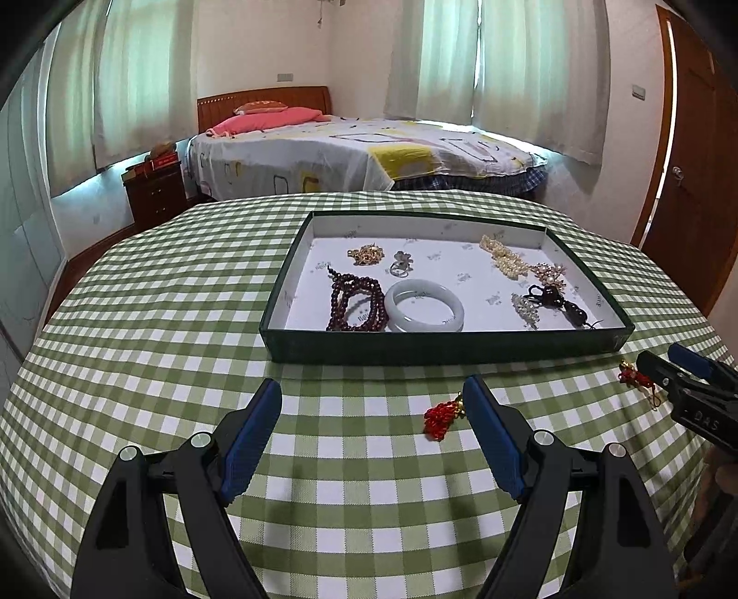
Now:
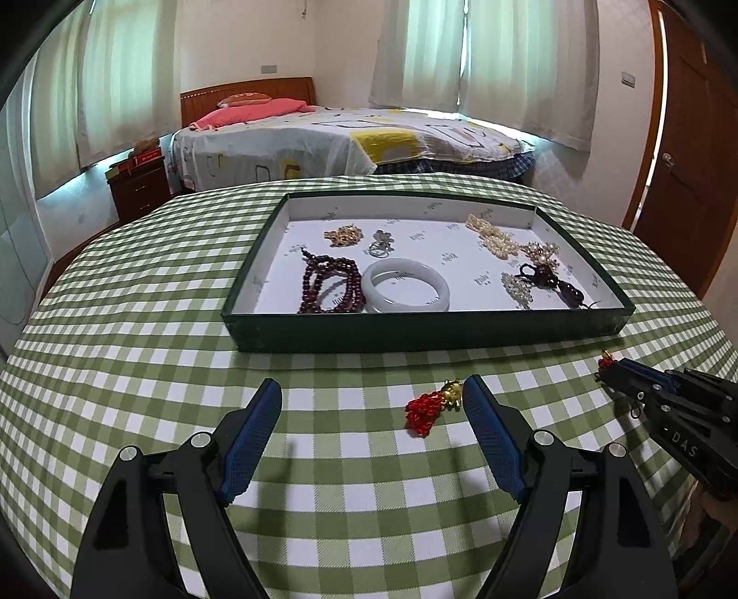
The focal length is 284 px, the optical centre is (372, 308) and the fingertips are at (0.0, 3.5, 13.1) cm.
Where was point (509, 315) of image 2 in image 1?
[517, 335]
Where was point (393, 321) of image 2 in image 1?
[413, 339]
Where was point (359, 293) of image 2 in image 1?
[383, 312]
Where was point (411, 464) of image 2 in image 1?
[428, 464]
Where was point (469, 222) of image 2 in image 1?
[483, 243]
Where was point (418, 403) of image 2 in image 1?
[435, 411]
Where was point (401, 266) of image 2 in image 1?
[420, 286]
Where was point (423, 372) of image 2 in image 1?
[439, 384]
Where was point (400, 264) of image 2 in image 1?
[419, 284]
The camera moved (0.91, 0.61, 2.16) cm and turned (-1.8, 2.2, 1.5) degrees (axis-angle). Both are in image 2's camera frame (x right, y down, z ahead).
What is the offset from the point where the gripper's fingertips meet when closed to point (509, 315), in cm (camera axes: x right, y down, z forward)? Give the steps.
In image 1: (517, 335)
Lens distortion: too large to triangulate
Depth by eye ~ 16.0 cm
Right of the camera ~ 8.4 cm
Down from the camera ~ 0.5 cm
Offset = (right, down, depth) - fingertips = (8.4, 0.5, 16.0) - (0.0, 3.5, 13.1) = (8.4, -3.0, 2.9) cm
Is that point where the fingertips would close? no
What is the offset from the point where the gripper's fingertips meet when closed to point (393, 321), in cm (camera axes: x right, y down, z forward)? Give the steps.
In image 1: (413, 339)
Lens distortion: too large to triangulate
Depth by eye ~ 15.8 cm
Right of the camera = (x - centre x) * depth / focal length = (393 - 372) * 15.8 / 284 = 1.2 cm
Down from the camera = (y - centre y) * depth / focal length = (321 - 308) * 15.8 / 284 = 0.7 cm
Offset = (right, down, depth) - fingertips = (1.2, 0.7, 15.8) - (0.0, 3.5, 13.1) = (1.2, -2.8, 2.7) cm
Is that point where the fingertips would close? no
